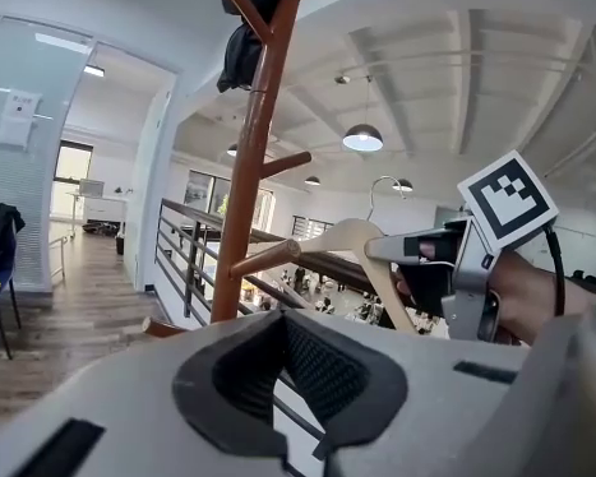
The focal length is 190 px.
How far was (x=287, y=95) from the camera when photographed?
124.73 inches

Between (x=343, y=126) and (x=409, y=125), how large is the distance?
4.965 feet

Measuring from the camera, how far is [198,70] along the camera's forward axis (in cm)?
146.6

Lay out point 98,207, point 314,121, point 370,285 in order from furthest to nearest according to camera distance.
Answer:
1. point 314,121
2. point 98,207
3. point 370,285

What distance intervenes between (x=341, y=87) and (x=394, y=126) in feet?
5.586

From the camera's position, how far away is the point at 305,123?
420.5cm

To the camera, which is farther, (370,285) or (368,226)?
(370,285)

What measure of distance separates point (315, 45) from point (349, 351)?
3.384 m

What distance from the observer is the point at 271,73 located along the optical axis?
0.176 metres

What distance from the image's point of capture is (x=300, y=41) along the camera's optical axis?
1.919m

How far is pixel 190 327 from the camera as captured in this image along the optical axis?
1.338 m

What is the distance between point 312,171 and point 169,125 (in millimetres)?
5296

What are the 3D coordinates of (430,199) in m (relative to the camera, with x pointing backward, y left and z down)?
(-4.746, -3.672, -0.987)

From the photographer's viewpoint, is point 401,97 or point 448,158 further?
point 448,158

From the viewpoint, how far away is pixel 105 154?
2239mm

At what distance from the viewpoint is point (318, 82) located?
9.089 ft

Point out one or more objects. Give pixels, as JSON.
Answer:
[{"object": "thin black cable", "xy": [559, 263]}]

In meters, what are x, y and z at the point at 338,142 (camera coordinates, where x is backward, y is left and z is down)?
(-5.040, -1.207, -2.715)
